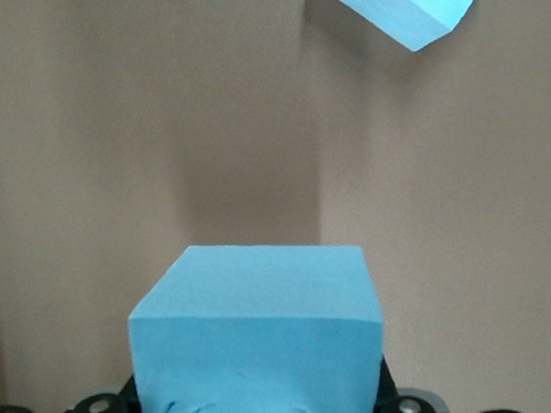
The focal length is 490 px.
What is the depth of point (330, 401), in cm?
11.7
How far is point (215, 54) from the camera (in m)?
0.23
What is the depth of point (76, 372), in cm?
25.4
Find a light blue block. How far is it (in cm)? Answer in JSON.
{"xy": [257, 339], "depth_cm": 11.4}
